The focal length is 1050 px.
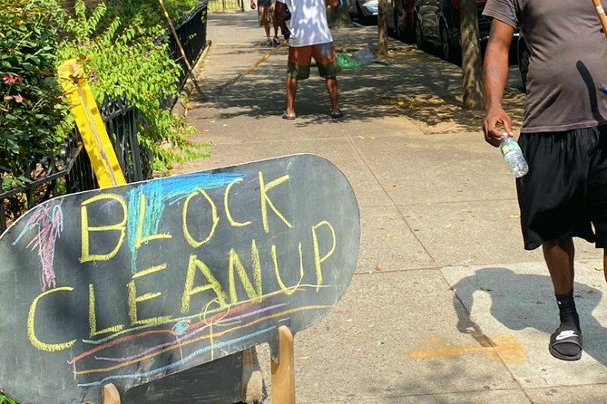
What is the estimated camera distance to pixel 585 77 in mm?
4234

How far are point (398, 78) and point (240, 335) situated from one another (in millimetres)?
12882

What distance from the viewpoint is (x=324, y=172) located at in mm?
3128

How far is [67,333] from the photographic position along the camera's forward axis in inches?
107

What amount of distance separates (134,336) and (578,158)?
7.17 feet

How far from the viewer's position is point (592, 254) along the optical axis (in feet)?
20.6

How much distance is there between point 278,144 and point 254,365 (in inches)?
237

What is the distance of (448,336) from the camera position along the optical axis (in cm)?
501

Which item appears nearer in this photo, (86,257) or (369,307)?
(86,257)

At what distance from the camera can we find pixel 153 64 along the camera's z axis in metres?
7.20

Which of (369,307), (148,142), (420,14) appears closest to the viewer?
(369,307)

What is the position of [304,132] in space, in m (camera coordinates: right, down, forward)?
(0.01, -0.72, 10.95)

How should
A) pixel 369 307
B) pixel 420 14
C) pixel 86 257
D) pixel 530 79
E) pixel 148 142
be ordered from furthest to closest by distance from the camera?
pixel 420 14, pixel 148 142, pixel 369 307, pixel 530 79, pixel 86 257

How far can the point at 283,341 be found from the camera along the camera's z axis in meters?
3.04

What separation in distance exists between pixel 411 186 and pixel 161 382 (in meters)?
4.56

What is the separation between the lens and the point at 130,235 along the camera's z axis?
112 inches

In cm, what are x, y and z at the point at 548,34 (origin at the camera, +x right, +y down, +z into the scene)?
(101, -69, 427)

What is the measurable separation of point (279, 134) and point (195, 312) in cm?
796

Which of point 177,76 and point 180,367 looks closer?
point 180,367

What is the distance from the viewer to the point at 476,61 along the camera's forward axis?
467 inches

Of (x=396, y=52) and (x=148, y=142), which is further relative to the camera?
(x=396, y=52)

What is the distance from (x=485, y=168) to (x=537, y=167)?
435cm

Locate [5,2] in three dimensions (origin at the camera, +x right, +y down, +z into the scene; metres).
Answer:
(-1.20, -0.81, 4.31)
